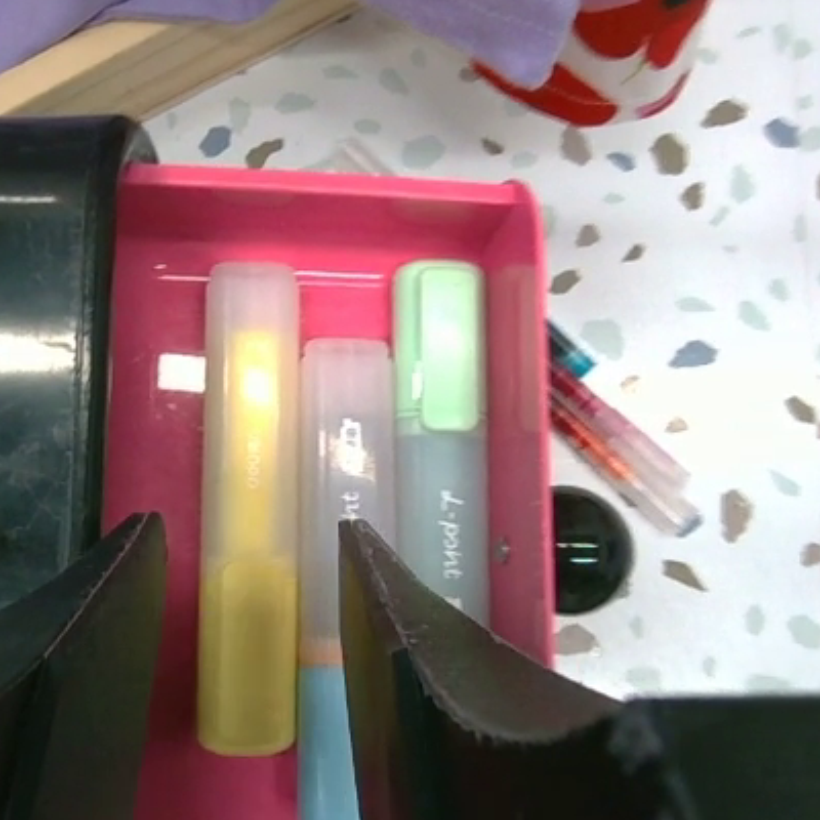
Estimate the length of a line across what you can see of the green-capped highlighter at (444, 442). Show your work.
Actual span ≈ 2.2 cm
Endpoints: (397, 443), (485, 442)
Apparent span = √((485 - 397)² + (443 - 442)²) = 88 px
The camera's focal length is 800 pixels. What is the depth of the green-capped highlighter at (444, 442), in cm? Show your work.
Distance = focal length × actual span / apparent span = 800 × 2.2 / 88 = 20.0 cm
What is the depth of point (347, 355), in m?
0.197
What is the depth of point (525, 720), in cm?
6.4
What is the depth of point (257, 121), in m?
0.355
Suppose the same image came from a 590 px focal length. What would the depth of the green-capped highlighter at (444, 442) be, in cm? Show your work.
Distance = focal length × actual span / apparent span = 590 × 2.2 / 88 = 14.8 cm
